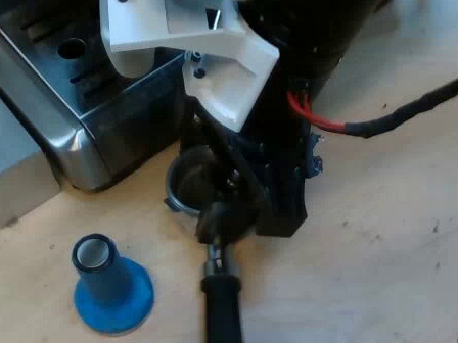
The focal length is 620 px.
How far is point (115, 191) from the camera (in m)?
0.439
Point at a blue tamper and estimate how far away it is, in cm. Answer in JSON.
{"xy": [109, 290], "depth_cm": 35.7}
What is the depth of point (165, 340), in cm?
38.7
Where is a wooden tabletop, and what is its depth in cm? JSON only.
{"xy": [366, 245], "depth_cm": 40.7}
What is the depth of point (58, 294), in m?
0.406
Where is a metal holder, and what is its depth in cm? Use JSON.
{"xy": [187, 184], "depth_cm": 40.1}
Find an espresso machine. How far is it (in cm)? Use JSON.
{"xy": [59, 100], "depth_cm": 40.6}
